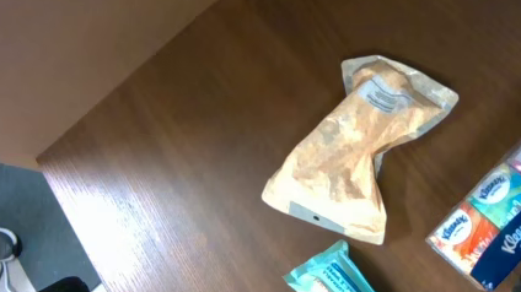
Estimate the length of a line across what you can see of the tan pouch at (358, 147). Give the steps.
Physical size ≈ 21.3 cm
Opposite edges: (318, 225), (402, 65)
Apparent size = √((402 − 318)² + (225 − 65)²) = 181 px
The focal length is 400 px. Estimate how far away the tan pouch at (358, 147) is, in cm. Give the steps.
Depth = focal length × physical size / apparent size = 400 × 21.3 / 181 = 47.1 cm
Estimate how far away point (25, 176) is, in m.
1.535
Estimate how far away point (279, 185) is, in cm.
47.1
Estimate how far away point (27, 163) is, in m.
0.572
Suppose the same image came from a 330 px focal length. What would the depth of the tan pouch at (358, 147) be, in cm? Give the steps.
Depth = focal length × physical size / apparent size = 330 × 21.3 / 181 = 38.8 cm
